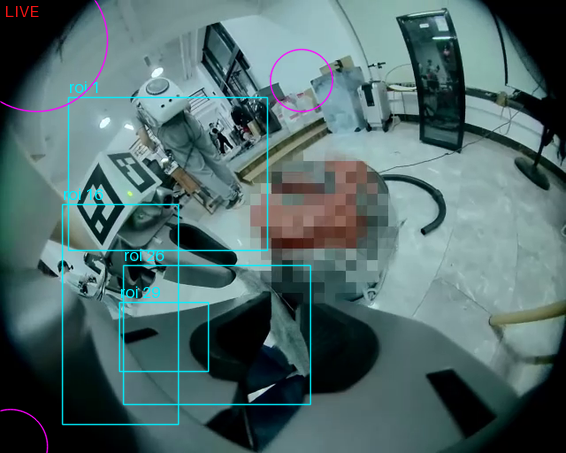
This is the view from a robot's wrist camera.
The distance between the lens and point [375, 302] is 0.40 meters.
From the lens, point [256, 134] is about 3.42 meters away.
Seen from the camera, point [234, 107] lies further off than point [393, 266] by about 3.53 meters.
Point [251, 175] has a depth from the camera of 1.65 meters.
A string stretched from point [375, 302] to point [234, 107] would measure 6.55 meters.
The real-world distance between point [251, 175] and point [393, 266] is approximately 1.72 meters.
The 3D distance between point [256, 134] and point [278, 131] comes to 1.44 meters.
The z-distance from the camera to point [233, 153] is 2.45 meters.
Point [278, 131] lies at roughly 2.40 meters from the camera.
